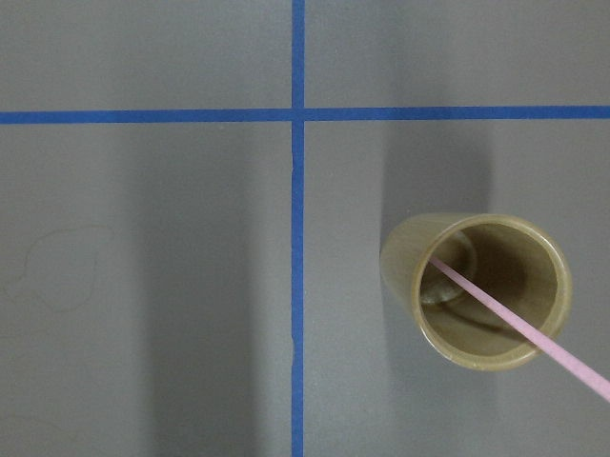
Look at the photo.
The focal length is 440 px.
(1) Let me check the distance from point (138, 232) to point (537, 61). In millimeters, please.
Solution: Looks like 346 millimeters.
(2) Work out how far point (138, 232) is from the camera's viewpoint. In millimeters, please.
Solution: I'd say 363 millimeters.
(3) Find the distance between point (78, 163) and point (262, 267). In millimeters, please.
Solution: About 173 millimeters.
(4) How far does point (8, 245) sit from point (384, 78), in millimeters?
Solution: It's about 339 millimeters.
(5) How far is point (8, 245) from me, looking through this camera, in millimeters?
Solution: 368 millimeters.
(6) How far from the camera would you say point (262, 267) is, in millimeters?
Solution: 361 millimeters or so.
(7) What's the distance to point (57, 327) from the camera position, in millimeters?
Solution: 370 millimeters or so.
